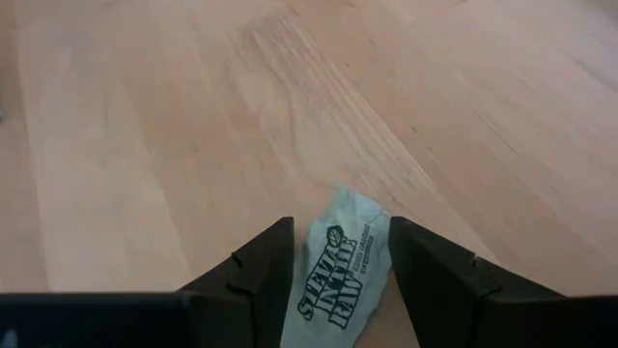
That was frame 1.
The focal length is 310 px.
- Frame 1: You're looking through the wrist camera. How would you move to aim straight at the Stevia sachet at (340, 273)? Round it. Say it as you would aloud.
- left: zero centimetres, down: one centimetre
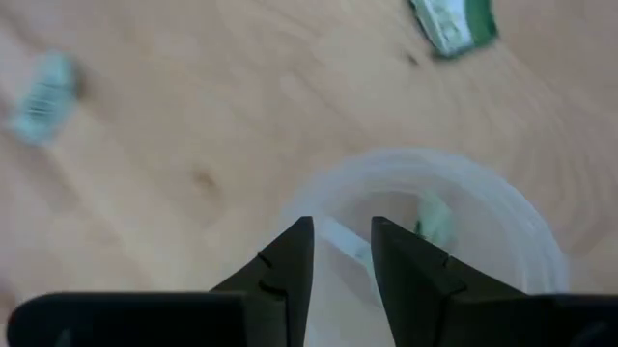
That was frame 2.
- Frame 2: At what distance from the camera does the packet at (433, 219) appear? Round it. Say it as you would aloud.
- sixteen centimetres
